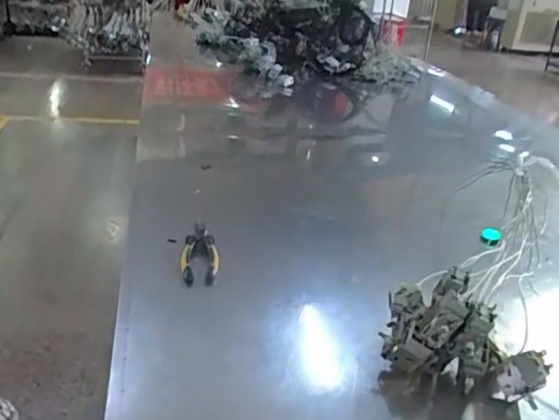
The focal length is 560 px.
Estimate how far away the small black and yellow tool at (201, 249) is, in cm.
81.2
